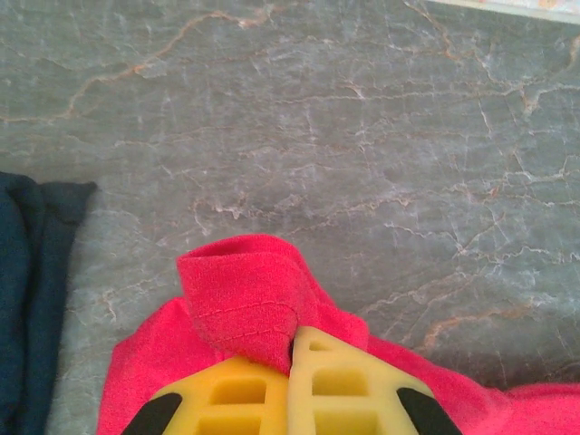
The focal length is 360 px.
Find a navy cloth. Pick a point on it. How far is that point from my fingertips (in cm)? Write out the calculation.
Where the fingertips would meet: pixel (290, 350), depth ≈ 9.4 cm
Navy cloth: pixel (41, 215), depth ≈ 22.8 cm
Forward = object depth − fingertip depth = 22.8 − 9.4 = 13.4 cm
Right of the fingertips ≈ -15.9 cm
Down from the fingertips ≈ -3.7 cm
Distance = √(forward² + right² + down²) = √(13.4² + (-15.9)² + (-3.7)²) = 21.1 cm
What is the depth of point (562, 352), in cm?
24.2
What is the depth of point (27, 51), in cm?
29.5
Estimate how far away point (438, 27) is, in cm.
29.9
